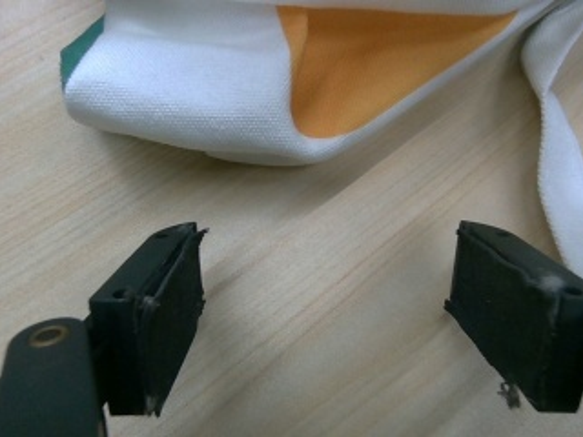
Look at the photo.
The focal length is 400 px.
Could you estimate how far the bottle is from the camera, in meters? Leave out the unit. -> no bottle in this image
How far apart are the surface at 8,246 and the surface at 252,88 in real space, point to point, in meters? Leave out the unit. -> 0.087
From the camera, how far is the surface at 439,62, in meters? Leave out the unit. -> 0.120
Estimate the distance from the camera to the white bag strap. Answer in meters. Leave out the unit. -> 0.115
